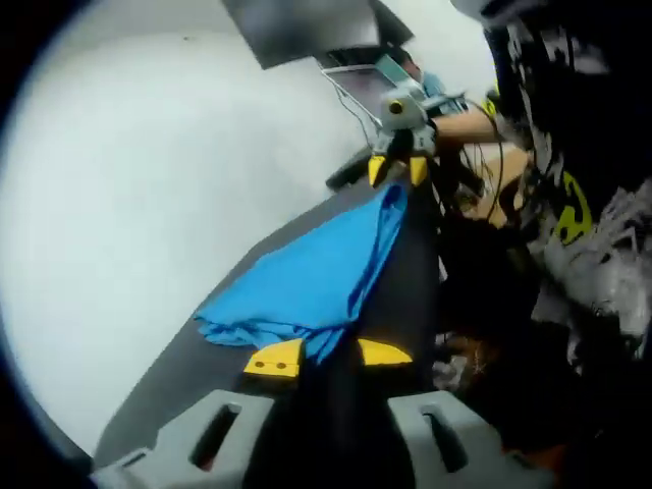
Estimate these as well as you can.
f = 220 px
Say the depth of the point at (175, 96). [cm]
The point at (175, 96) sits about 65.8 centimeters away.
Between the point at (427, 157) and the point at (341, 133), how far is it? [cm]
Best guess: 180.2 centimeters.
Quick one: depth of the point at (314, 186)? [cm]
Close to 128.8 centimeters.
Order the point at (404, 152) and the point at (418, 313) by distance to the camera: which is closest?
It looks like the point at (418, 313) is nearer.
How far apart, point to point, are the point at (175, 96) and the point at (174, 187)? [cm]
It's about 54.8 centimeters.
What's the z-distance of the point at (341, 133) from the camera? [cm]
Close to 183.9 centimeters.
